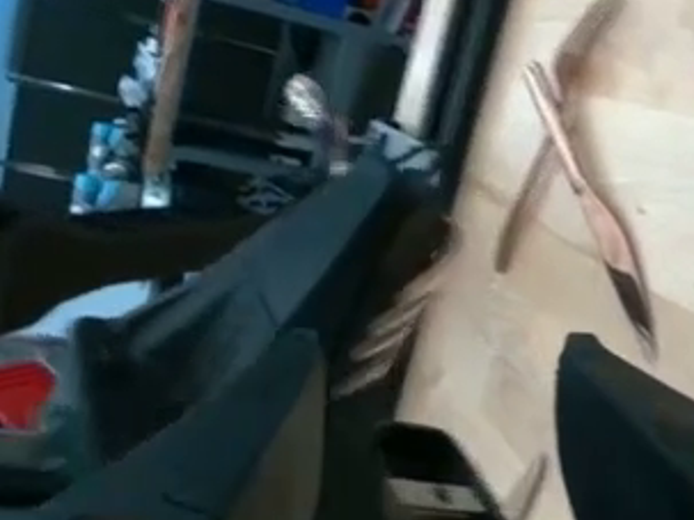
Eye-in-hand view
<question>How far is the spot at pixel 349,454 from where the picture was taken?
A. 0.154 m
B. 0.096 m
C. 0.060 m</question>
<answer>A. 0.154 m</answer>
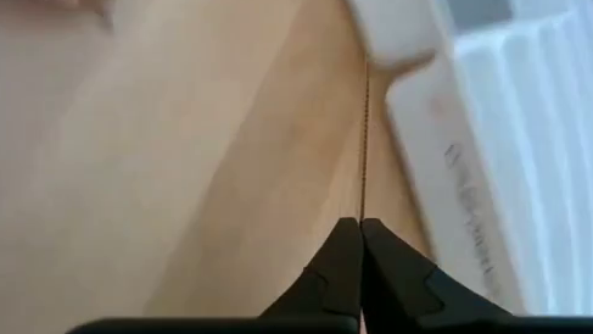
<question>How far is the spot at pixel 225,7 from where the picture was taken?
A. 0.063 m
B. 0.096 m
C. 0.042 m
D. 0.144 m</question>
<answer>D. 0.144 m</answer>
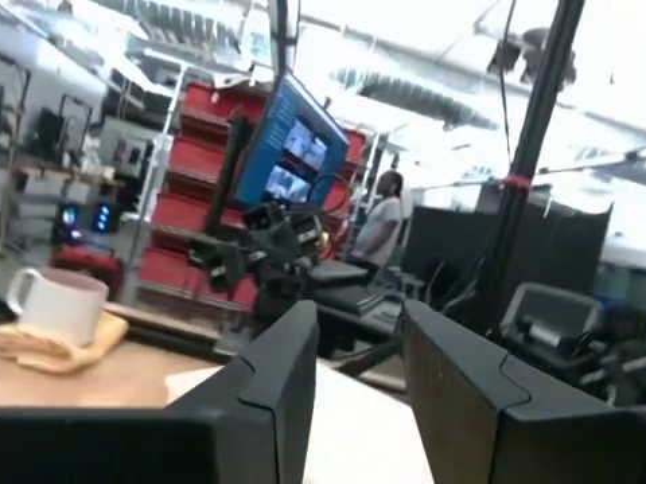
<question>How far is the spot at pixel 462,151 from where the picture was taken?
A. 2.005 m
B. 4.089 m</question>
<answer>B. 4.089 m</answer>
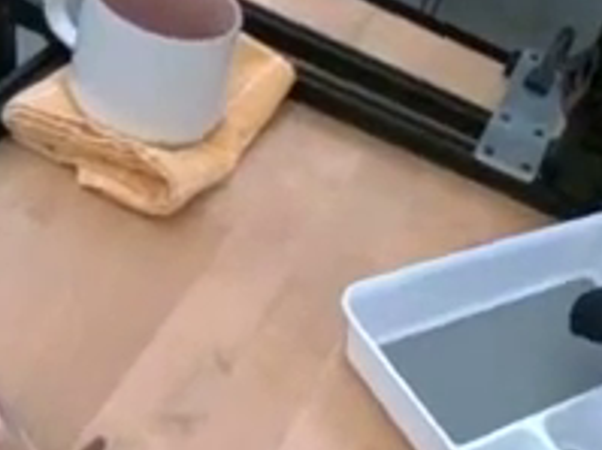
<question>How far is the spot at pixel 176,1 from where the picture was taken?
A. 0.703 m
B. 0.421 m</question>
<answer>A. 0.703 m</answer>
